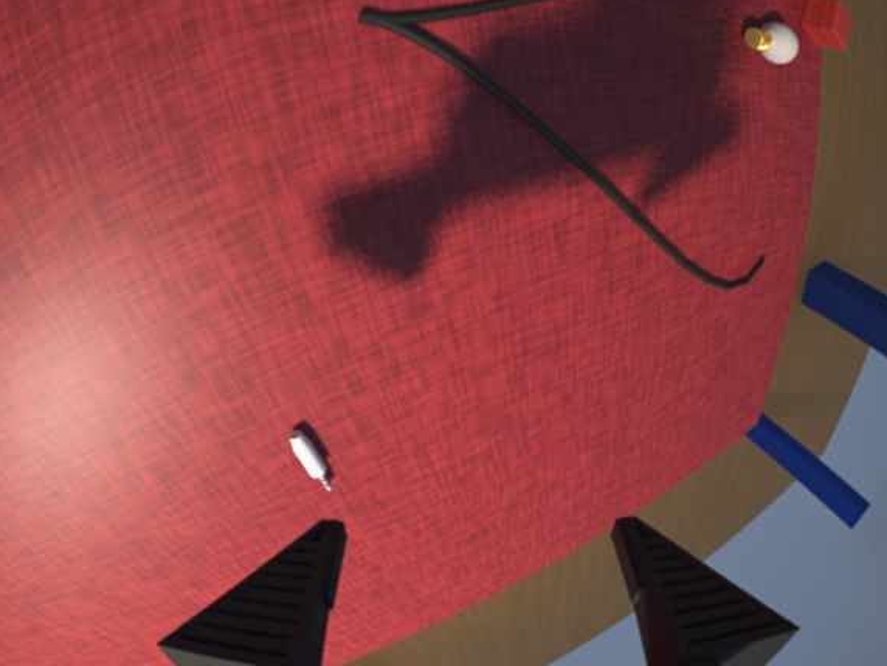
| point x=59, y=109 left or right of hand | left |
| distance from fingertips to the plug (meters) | 0.098 |
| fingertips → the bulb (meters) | 0.269 |
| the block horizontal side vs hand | right |
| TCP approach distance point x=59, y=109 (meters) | 0.033 |
